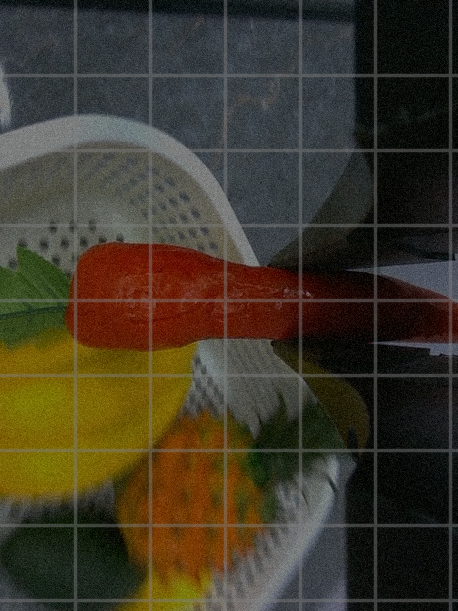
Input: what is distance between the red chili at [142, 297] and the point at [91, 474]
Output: around 11.7 cm
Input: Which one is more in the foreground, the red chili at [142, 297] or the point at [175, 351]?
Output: the red chili at [142, 297]
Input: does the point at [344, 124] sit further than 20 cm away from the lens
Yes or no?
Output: yes
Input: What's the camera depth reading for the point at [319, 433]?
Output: around 24.7 cm
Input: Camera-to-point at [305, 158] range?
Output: around 35.9 cm
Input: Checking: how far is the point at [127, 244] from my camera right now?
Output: around 13.1 cm
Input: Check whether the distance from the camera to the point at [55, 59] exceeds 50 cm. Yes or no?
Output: no
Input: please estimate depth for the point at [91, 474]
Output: around 18.5 cm
